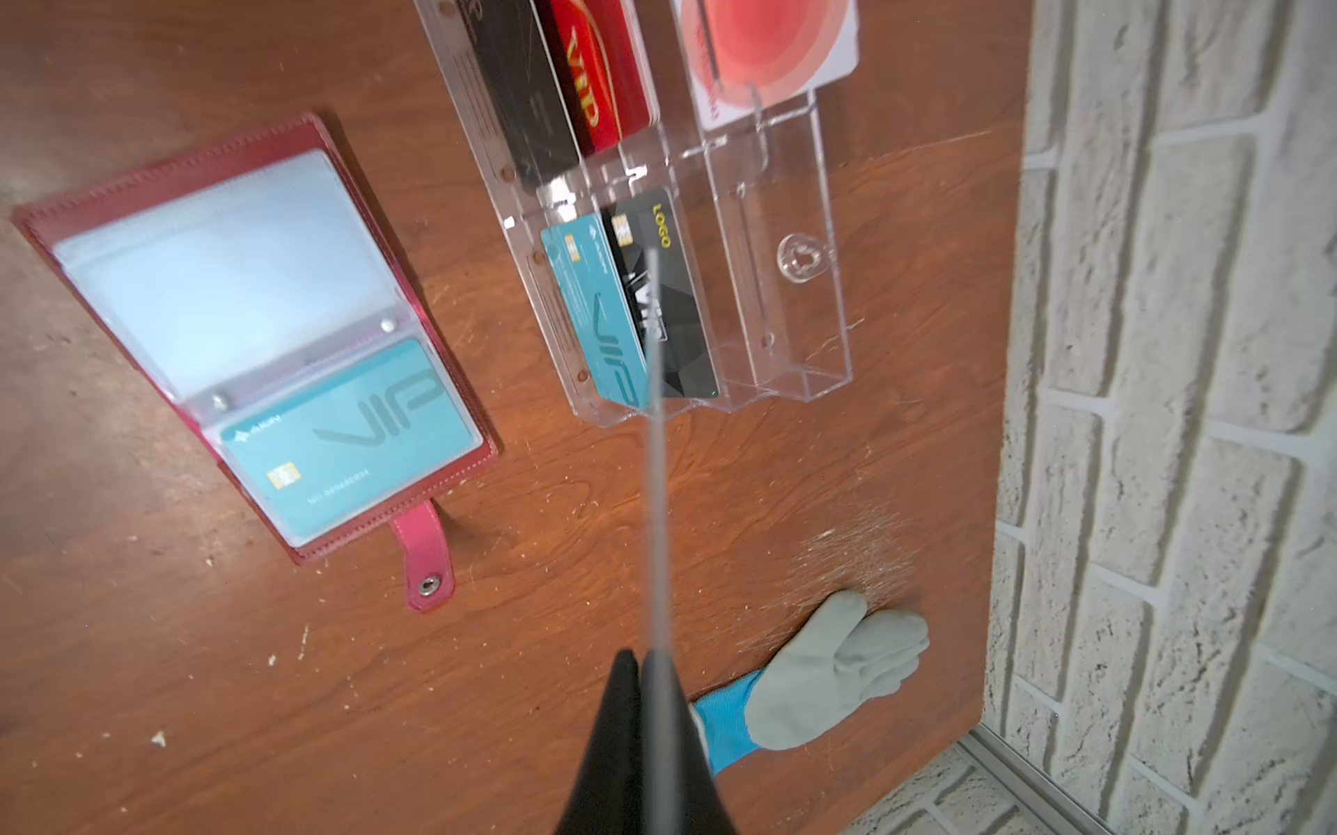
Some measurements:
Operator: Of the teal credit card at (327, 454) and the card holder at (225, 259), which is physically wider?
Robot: card holder
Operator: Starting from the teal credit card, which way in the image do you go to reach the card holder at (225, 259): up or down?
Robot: up
